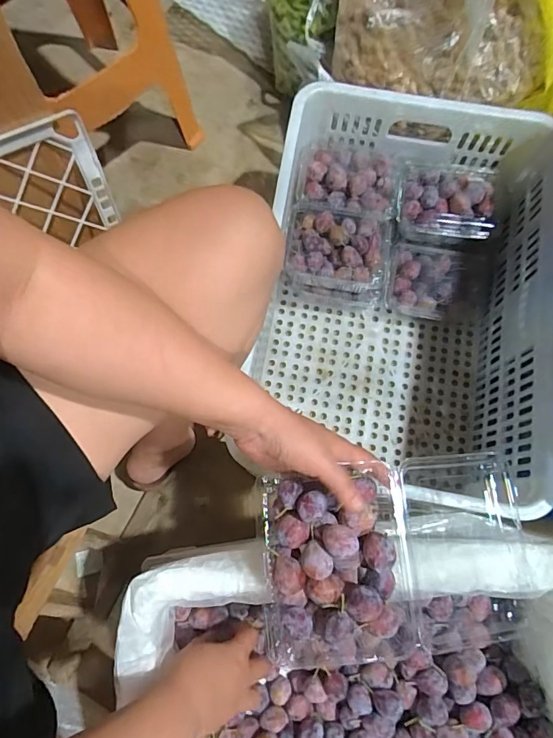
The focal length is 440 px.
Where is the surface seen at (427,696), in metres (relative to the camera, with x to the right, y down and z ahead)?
(0.165, 0.358, 0.468)

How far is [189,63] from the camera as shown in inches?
41.30

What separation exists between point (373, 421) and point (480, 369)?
21.0 cm

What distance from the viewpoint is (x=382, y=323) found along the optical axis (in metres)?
0.856

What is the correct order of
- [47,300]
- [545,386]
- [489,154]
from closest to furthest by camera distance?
[47,300], [545,386], [489,154]

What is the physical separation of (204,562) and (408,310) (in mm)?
573

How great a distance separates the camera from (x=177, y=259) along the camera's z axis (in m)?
0.359

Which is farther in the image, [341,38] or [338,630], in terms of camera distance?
[341,38]

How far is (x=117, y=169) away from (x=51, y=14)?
0.487 metres

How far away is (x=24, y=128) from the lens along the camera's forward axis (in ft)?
1.924

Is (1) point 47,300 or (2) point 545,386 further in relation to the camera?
(2) point 545,386

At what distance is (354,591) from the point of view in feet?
1.264

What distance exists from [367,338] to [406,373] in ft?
0.318

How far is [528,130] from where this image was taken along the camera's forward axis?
29.04 inches

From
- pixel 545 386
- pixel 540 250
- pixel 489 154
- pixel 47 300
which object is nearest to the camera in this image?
pixel 47 300

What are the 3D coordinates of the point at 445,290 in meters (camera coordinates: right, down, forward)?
(0.299, -0.137, 0.805)

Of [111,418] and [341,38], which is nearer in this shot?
[111,418]

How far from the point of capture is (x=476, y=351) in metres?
0.824

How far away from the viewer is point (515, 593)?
43.4 cm

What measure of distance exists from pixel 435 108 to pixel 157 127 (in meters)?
0.586

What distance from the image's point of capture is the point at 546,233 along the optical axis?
2.296 ft

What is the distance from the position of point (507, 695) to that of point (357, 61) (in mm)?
937

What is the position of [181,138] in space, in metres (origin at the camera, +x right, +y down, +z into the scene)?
(-0.204, -0.489, 0.972)
